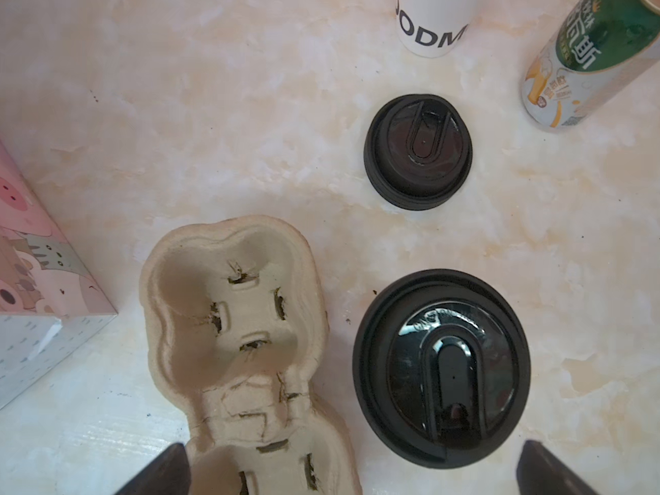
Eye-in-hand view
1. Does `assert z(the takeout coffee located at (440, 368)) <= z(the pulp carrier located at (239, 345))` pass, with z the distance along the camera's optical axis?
yes
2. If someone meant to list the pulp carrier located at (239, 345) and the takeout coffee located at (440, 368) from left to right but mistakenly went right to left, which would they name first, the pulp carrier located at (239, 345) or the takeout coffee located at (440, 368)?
the takeout coffee
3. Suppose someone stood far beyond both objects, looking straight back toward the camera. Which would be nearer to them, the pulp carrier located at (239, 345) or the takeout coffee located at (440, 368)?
the pulp carrier
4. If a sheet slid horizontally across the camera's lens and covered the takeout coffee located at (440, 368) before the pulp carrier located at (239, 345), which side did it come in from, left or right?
right
